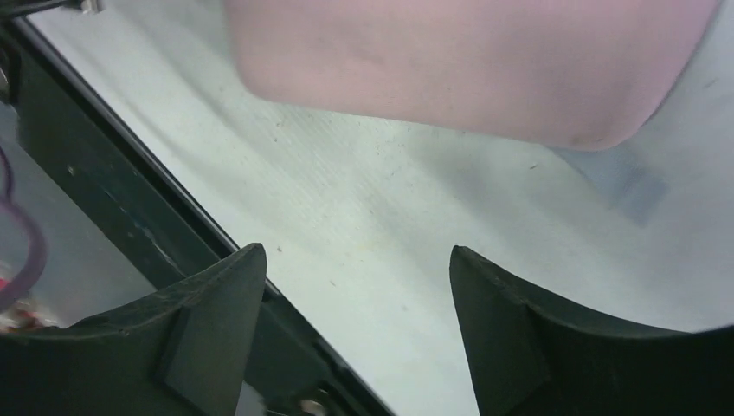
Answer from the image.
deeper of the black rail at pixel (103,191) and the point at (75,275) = point at (75,275)
